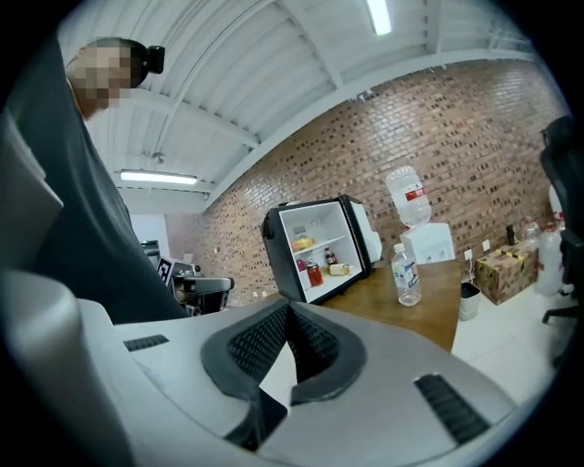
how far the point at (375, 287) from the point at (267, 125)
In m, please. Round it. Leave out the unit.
2.4

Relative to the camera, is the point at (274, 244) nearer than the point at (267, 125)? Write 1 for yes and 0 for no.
1

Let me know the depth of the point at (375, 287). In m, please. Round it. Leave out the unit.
0.6

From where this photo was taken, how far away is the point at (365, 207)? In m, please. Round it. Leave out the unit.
1.3

